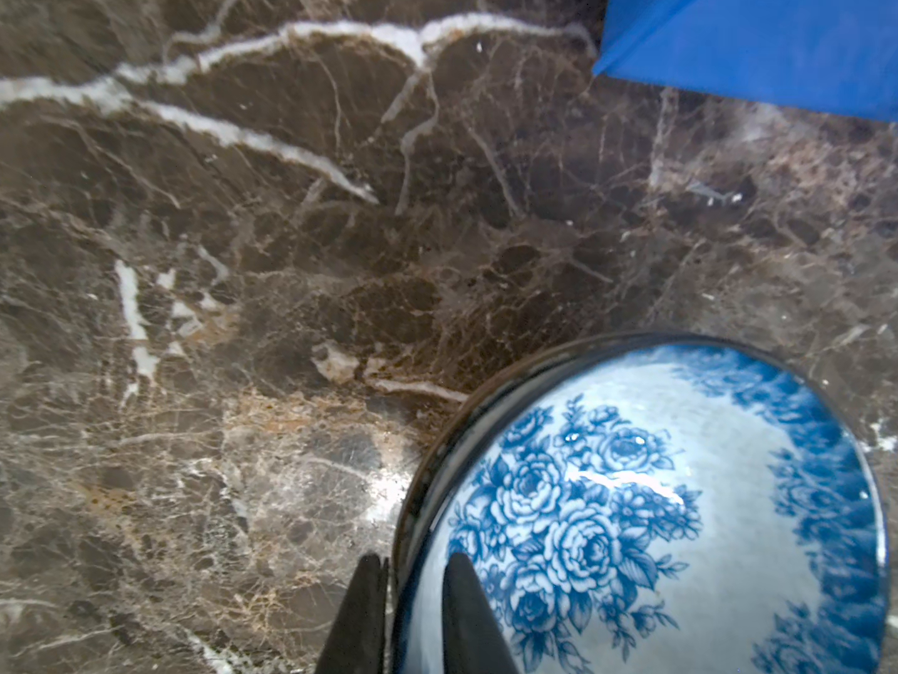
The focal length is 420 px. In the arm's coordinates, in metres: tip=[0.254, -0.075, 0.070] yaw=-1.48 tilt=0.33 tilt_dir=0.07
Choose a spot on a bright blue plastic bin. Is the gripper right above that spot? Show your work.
Bright blue plastic bin: pixel (883, 42)
Spot straight below the gripper: (408, 586)
Error right in the picture ≈ 0.110 m
Error up in the picture ≈ 0.115 m
Picture right, in the arm's axes = (cos(yaw), sin(yaw)) = (cos(-1.48), sin(-1.48)) = (0.091, -0.996)
Picture up, in the arm's axes = (-sin(yaw), cos(yaw)) = (0.996, 0.091)
Move = error right × picture right + error up × picture up = 0.110 × (0.091, -0.996) + 0.115 × (0.996, 0.091) = (0.125, -0.099) m
Target = tip + move = (0.254, -0.075) + (0.125, -0.099) = (0.379, -0.174) m
Length of the move = √(0.125² + (-0.099)²) = 0.159 m
Lined up (within 0.02 m)? 0.159 ≥ 0.02, so no
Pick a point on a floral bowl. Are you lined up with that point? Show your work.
Floral bowl: pixel (649, 489)
Spot straight below the gripper: (408, 586)
Error right in the picture ≈ 0.077 m
Error up in the picture ≈ 0.003 m
Picture right, in the arm's axes = (cos(yaw), sin(yaw)) = (cos(-1.48), sin(-1.48)) = (0.091, -0.996)
Picture up, in the arm's axes = (-sin(yaw), cos(yaw)) = (0.996, 0.091)
Move = error right × picture right + error up × picture up = 0.077 × (0.091, -0.996) + 0.003 × (0.996, 0.091) = (0.010, -0.076) m
Target = tip + move = (0.254, -0.075) + (0.010, -0.076) = (0.264, -0.151) m
Length of the move = √(0.010² + (-0.076)²) = 0.077 m
Lined up (within 0.02 m)? 0.077 ≥ 0.02, so no
